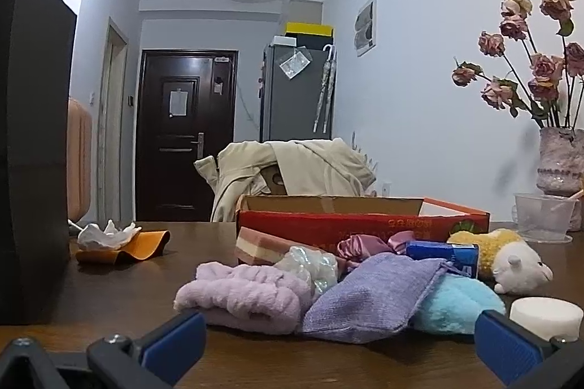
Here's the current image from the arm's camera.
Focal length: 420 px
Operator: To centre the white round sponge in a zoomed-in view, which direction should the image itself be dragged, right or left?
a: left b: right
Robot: a
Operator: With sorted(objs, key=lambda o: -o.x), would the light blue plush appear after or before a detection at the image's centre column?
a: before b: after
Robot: a
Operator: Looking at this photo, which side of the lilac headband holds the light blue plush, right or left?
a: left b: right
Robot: b
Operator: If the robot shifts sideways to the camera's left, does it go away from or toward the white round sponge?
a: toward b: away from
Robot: b
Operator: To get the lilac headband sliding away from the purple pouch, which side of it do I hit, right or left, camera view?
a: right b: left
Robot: a
